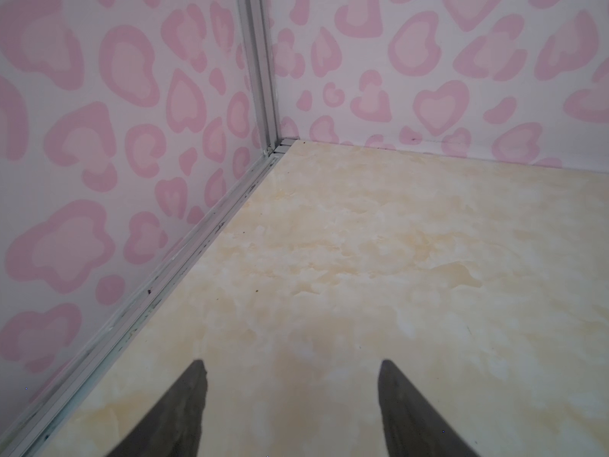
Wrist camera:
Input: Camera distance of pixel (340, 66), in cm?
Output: 42.0
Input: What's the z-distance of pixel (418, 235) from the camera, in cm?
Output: 29.8
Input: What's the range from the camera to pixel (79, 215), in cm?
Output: 24.6
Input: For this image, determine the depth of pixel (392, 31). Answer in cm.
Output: 37.0
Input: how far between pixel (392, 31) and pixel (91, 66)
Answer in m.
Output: 0.374
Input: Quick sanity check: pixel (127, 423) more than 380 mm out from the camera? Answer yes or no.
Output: No
